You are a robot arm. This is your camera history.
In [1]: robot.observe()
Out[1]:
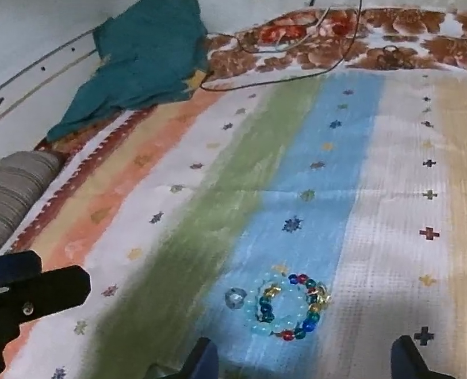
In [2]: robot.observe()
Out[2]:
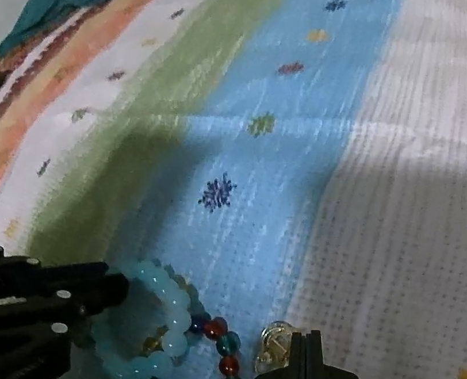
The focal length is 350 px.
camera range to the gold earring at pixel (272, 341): 13.5 cm.
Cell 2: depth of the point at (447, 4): 25.3 cm.
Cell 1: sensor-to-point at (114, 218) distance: 49.9 cm.
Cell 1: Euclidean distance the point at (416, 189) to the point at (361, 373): 21.8 cm.
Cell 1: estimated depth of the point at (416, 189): 35.0 cm.
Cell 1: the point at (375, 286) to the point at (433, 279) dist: 5.2 cm.
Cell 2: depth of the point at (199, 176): 20.7 cm.
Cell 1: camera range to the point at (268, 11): 100.3 cm.
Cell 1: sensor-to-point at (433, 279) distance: 25.8 cm.
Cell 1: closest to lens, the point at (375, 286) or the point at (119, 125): The point at (375, 286).
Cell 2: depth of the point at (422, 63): 20.6 cm.
